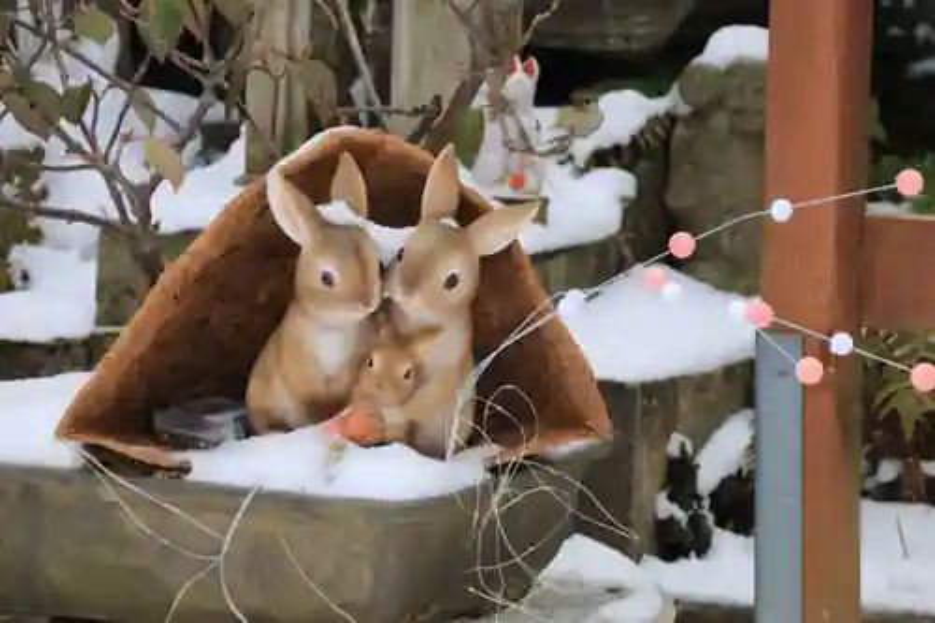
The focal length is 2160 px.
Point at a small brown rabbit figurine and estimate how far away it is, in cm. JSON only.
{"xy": [444, 300], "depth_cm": 154.2}
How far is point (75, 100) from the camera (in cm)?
180.8
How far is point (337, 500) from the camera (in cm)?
148.0
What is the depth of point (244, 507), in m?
1.493
